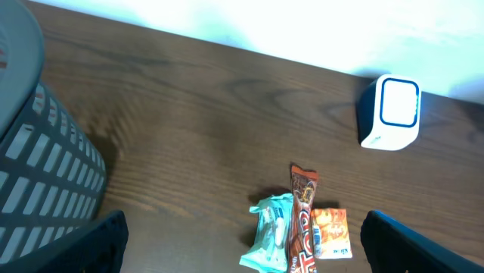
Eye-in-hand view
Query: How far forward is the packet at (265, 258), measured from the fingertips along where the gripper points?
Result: The packet at (265, 258): 16.6 centimeters.
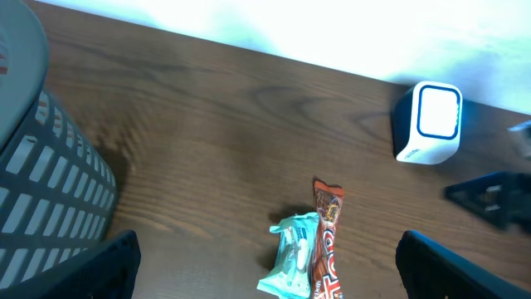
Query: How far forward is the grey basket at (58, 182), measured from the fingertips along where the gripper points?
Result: The grey basket at (58, 182): 11.9 centimeters.
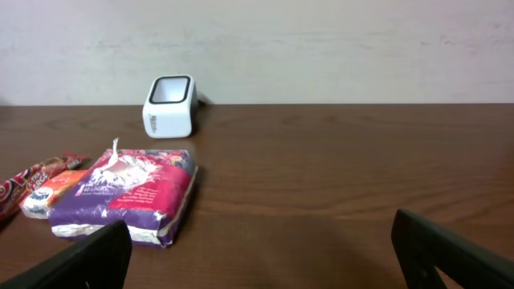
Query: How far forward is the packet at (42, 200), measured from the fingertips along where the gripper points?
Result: The packet at (42, 200): 18.3 centimeters.
